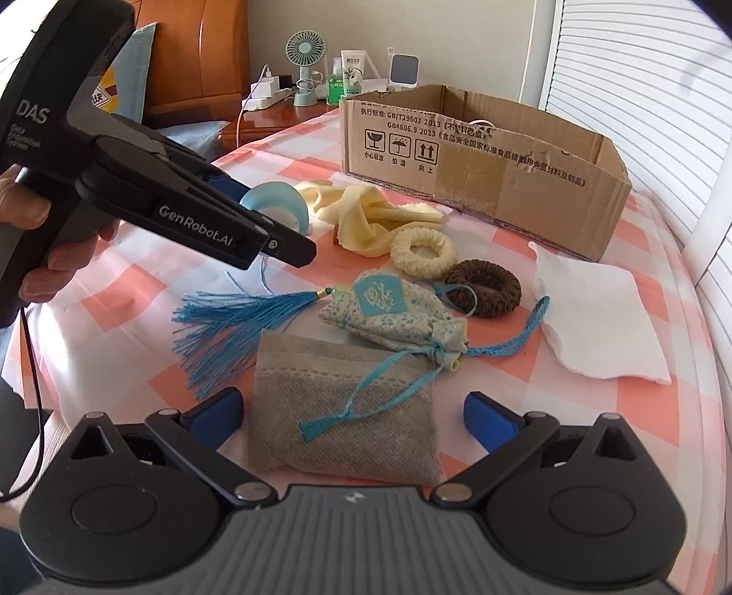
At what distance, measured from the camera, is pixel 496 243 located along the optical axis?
0.802 ft

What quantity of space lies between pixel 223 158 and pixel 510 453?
426 millimetres

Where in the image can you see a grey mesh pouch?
(343,408)

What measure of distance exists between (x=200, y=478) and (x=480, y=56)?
1.124 m

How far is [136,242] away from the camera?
0.247m

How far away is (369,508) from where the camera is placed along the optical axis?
5.4 cm

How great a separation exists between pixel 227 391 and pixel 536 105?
44.23 inches

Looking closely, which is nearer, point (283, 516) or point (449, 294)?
point (283, 516)

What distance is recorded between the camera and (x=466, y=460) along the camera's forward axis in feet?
0.436

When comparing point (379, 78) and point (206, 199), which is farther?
point (379, 78)

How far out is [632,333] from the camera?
0.557 feet

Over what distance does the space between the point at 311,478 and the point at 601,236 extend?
0.840 feet

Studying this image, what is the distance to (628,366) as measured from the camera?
153mm

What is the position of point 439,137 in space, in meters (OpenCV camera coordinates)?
(0.068, -0.139, 0.239)

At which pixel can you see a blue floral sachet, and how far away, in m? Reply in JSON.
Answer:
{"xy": [394, 316], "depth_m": 0.167}

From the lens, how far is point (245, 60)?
70.8cm

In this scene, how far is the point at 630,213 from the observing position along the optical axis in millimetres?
306

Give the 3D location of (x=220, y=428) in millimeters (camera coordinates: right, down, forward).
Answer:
(-45, 39, 106)

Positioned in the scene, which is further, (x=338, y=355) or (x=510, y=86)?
(x=510, y=86)
